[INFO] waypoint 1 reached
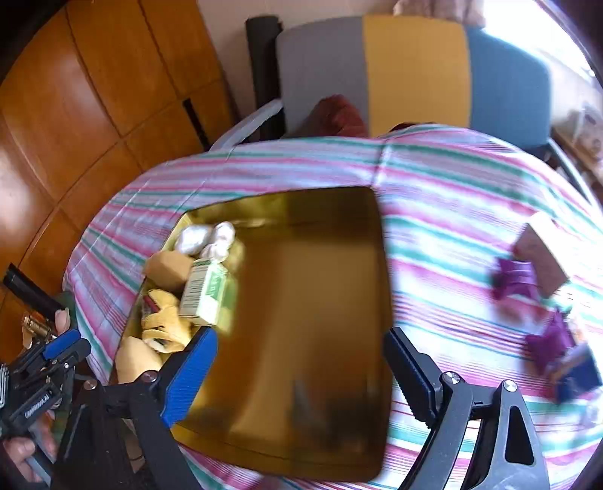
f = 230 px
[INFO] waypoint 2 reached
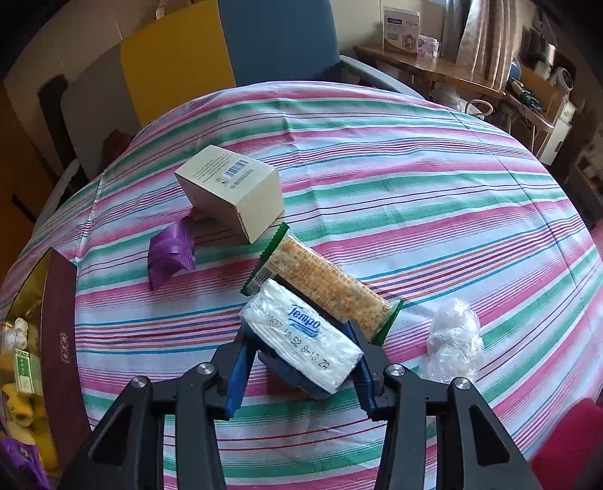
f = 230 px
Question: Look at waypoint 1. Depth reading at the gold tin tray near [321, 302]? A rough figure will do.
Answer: Approx. 9 in

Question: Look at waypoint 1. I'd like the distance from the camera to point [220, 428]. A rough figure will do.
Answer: Approx. 7 in

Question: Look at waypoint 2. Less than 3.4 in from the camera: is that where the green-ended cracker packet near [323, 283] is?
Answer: Nope

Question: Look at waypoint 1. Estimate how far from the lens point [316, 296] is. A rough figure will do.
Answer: Approx. 9 in

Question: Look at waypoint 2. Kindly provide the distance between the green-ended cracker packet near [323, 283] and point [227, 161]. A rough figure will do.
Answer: Approx. 5 in

